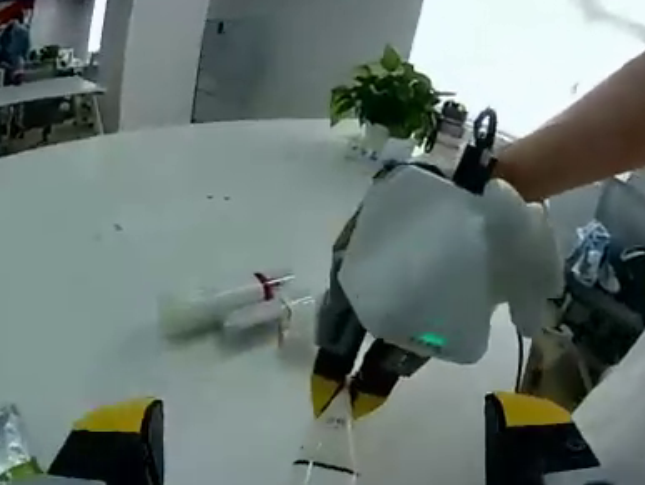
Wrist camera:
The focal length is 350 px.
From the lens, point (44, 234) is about 42.5 centimetres away.
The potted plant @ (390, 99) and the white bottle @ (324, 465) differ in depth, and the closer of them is the white bottle.
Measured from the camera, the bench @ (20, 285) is 32.6 centimetres away.
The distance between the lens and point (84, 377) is 26.0 centimetres.
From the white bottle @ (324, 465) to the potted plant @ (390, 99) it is 98.8 centimetres.
